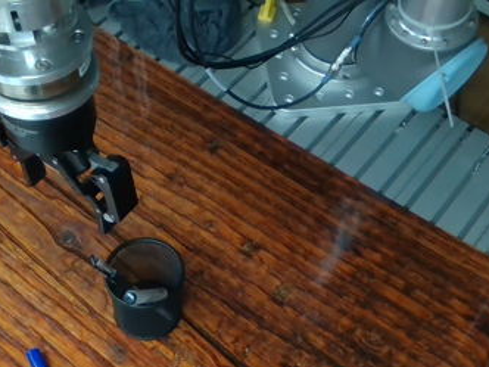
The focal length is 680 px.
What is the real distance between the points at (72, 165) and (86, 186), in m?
0.023
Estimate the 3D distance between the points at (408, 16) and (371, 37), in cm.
8.3
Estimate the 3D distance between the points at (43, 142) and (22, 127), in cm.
1.9
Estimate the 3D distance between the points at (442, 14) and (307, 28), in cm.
23.5
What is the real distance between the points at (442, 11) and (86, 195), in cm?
48.8
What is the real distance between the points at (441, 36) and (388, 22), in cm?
7.0
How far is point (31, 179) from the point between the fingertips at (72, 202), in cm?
4.6
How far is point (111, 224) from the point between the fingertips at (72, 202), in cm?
5.9
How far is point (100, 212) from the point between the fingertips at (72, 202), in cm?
6.9
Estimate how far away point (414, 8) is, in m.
0.797
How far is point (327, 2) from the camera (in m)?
0.910
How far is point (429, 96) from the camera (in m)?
0.868
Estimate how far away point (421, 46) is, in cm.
82.6
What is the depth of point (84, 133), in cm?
53.1
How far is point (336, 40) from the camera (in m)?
0.939
